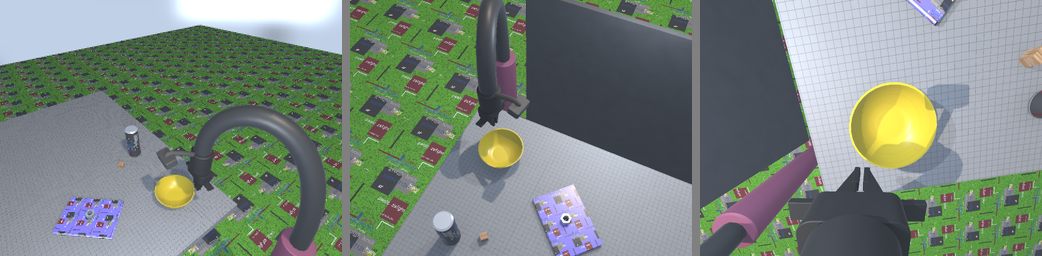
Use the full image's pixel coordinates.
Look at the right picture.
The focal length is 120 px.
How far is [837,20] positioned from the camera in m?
0.196

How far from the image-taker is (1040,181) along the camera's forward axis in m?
1.026

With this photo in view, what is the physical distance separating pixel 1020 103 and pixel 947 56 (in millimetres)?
167

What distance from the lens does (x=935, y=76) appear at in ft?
0.707

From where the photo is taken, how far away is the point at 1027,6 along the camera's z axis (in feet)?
0.646

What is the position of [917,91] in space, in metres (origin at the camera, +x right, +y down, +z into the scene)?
(0.067, -0.054, 0.178)

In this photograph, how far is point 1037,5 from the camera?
197mm

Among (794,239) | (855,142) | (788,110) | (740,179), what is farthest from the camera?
(794,239)

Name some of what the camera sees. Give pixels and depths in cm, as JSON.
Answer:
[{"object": "bowl", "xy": [893, 125], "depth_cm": 22.8}, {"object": "block", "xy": [1032, 58], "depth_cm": 19.6}]

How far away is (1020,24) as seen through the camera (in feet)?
0.663

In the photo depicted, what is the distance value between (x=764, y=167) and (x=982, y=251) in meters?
1.936

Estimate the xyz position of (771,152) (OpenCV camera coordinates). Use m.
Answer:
(-0.460, 0.113, 0.568)

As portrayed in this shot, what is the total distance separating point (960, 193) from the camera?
1.034m

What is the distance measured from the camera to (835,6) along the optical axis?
192mm

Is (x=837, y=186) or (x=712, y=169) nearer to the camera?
(x=837, y=186)

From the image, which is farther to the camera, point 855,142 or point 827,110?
point 827,110

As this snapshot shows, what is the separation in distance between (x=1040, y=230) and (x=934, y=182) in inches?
73.73

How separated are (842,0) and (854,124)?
0.194 metres
